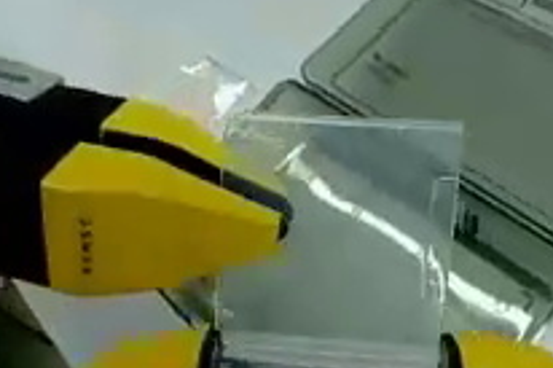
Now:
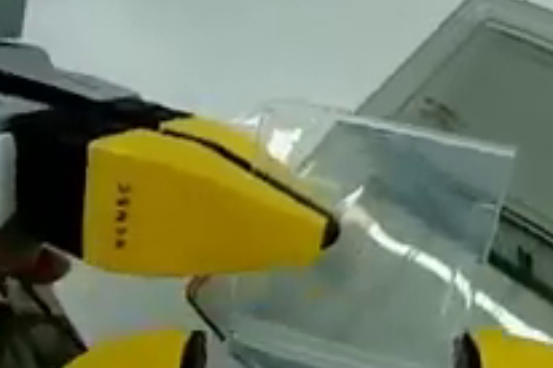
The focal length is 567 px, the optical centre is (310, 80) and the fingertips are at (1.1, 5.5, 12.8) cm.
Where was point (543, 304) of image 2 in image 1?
[489, 268]
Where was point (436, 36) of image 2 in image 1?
out of view
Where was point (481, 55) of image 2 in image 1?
[431, 11]
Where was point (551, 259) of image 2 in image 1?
[497, 223]
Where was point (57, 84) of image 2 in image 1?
out of view
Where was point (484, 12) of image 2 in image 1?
out of view
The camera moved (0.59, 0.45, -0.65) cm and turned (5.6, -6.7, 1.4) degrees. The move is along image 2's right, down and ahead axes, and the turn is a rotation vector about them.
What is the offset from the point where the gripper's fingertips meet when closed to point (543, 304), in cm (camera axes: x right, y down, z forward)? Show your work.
Match in image 1: (489, 268)
Lens distortion: too large to triangulate
Depth by eye ~ 22.7 cm
Right of the camera ~ 10.6 cm
Down from the camera ~ 10.2 cm
Offset = (right, down, depth) - fingertips = (10.6, 10.2, 22.7) - (1.1, 5.5, 12.8) = (9.5, 4.7, 9.9) cm
If I closed now, would that point be between the fingertips? no
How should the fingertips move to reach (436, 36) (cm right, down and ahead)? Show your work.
Match in image 1: out of view, so can't triangulate
Depth by eye ~ 30.8 cm
Right of the camera ~ 7.0 cm
Down from the camera ~ -2.5 cm
Offset = (right, down, depth) - fingertips = (7.0, -2.5, 30.8) - (1.1, 5.5, 12.8) = (5.9, -8.0, 18.0) cm
If I closed now, would that point be between the fingertips? no
